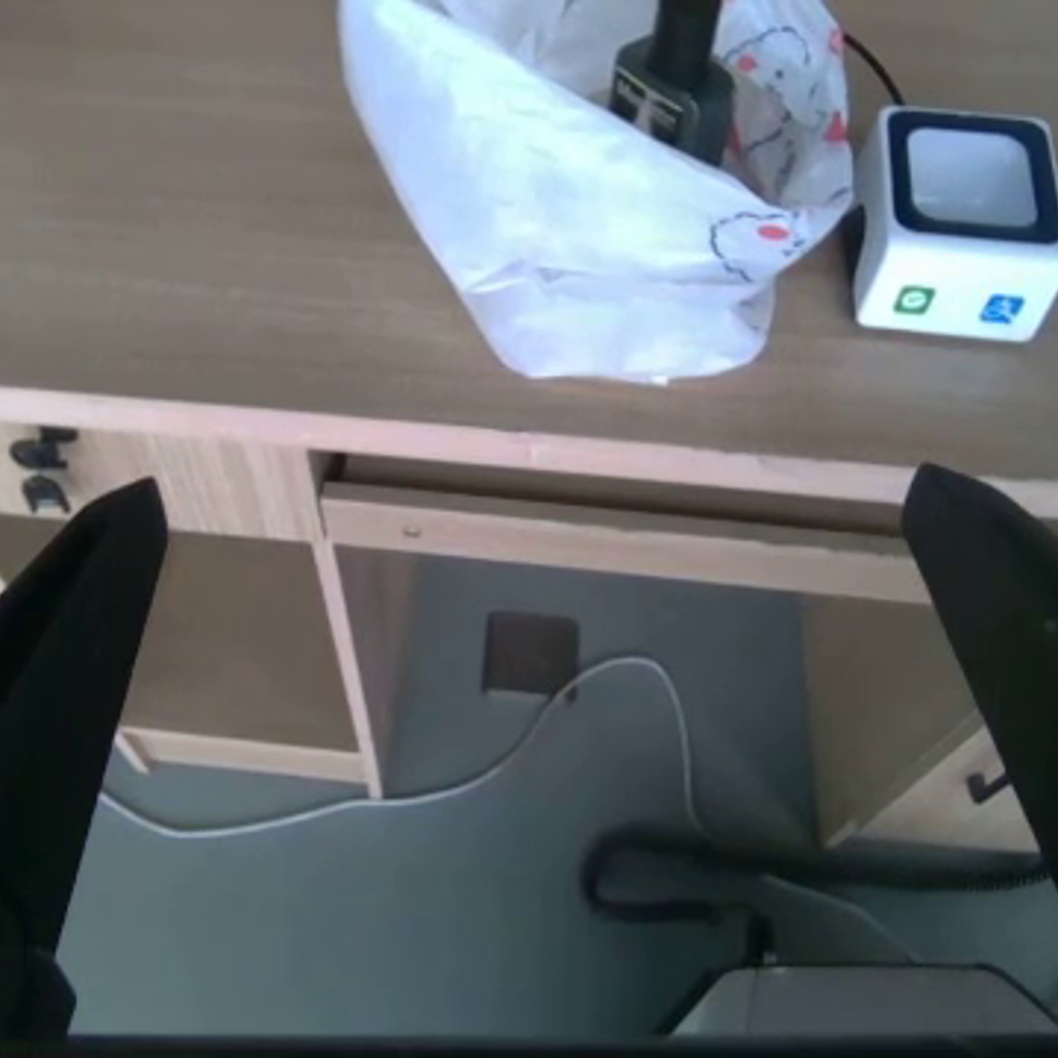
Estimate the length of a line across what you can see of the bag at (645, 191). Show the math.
Physical size ~ 22.8 cm
Edges: (395, 191), (850, 191)
Size in pixels = 850 - 395 = 455 px
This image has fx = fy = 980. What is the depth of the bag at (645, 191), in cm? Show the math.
Distance = focal length * physical size / size in pixels = 980 * 22.8 / 455 = 49.1 cm
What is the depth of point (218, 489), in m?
0.586
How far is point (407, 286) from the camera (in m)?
0.549
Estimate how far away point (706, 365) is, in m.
0.488
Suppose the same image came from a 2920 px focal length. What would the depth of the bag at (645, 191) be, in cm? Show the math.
Distance = focal length * physical size / size in pixels = 2920 * 22.8 / 455 = 146.3 cm
